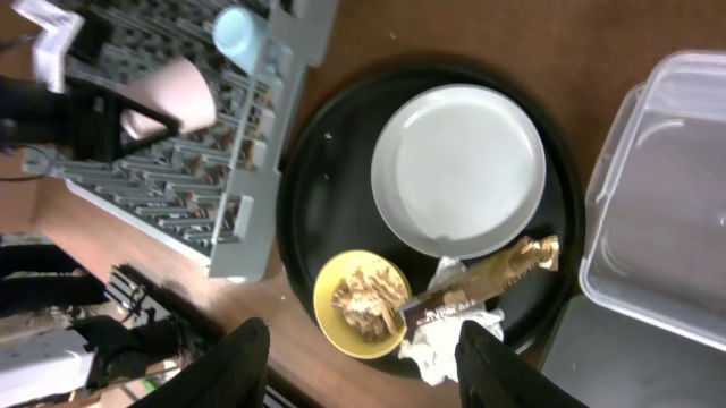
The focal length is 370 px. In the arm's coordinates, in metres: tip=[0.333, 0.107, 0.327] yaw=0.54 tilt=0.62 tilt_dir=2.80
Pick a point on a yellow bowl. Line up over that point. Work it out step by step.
Yellow bowl: at (342, 333)
Going straight down, the gripper lands at: (489, 246)
Error right in the image ~ -0.165 m
Error up in the image ~ -0.108 m
Image right, in the arm's axes = (cos(yaw), sin(yaw)) = (cos(0.54), sin(0.54)) = (0.858, 0.514)
Image up, in the arm's axes = (-sin(yaw), cos(yaw)) = (-0.514, 0.858)
Move = error right * image right + error up * image up = -0.165 * (0.858, 0.514) + (-0.108) * (-0.514, 0.858) = (-0.086, -0.177) m
Target = tip + move = (0.333, 0.107) + (-0.086, -0.177) = (0.247, -0.070) m
Length of the move = sqrt((-0.086)**2 + (-0.177)**2) = 0.197 m
Lined up already (within 0.02 m)? 0.197 >= 0.02, so no
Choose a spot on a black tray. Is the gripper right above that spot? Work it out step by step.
Black tray: at (331, 222)
Going straight down, the gripper lands at: (489, 246)
Error right in the image ~ -0.200 m
Error up in the image ~ 0.023 m
Image right, in the arm's axes = (cos(yaw), sin(yaw)) = (cos(0.54), sin(0.54)) = (0.858, 0.514)
Image up, in the arm's axes = (-sin(yaw), cos(yaw)) = (-0.514, 0.858)
Move = error right * image right + error up * image up = -0.200 * (0.858, 0.514) + 0.023 * (-0.514, 0.858) = (-0.183, -0.083) m
Target = tip + move = (0.333, 0.107) + (-0.183, -0.083) = (0.150, 0.024) m
Length of the move = sqrt((-0.183)**2 + (-0.083)**2) = 0.201 m
Lined up (within 0.02 m)? 0.201 >= 0.02, so no
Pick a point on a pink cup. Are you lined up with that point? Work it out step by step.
Pink cup: at (172, 91)
Going straight down, the gripper lands at: (489, 246)
Error right in the image ~ -0.301 m
Error up in the image ~ 0.163 m
Image right, in the arm's axes = (cos(yaw), sin(yaw)) = (cos(0.54), sin(0.54)) = (0.858, 0.514)
Image up, in the arm's axes = (-sin(yaw), cos(yaw)) = (-0.514, 0.858)
Move = error right * image right + error up * image up = -0.301 * (0.858, 0.514) + 0.163 * (-0.514, 0.858) = (-0.342, -0.015) m
Target = tip + move = (0.333, 0.107) + (-0.342, -0.015) = (-0.009, 0.092) m
Length of the move = sqrt((-0.342)**2 + (-0.015)**2) = 0.342 m
Lined up (within 0.02 m)? 0.342 >= 0.02, so no
